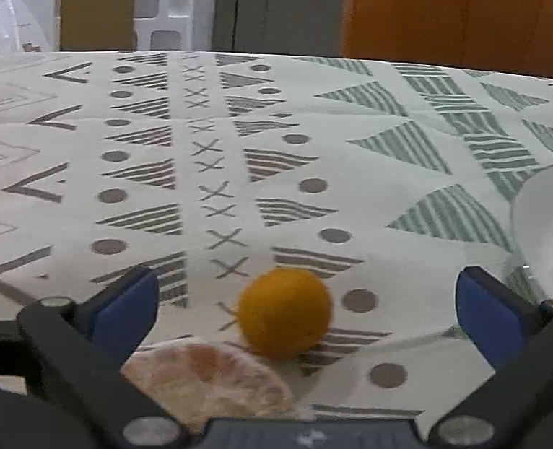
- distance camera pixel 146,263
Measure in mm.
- I'd say 276 mm.
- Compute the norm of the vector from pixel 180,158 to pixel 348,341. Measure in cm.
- 17.4 cm or so.
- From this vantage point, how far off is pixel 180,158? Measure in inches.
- Estimated at 14.1 in.
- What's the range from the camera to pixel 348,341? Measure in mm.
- 259 mm from the camera.
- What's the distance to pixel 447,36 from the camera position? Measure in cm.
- Pixel 447,36 sits about 77.3 cm away.
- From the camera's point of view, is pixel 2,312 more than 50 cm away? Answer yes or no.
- no
